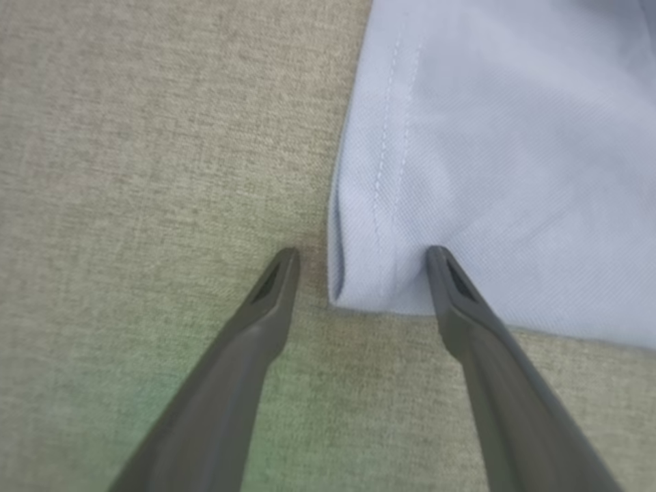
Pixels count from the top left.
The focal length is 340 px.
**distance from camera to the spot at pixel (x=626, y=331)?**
9.9 cm

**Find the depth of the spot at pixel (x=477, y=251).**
10.2 cm

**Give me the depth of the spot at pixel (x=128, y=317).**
9.4 cm

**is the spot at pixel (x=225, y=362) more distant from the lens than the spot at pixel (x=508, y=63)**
no

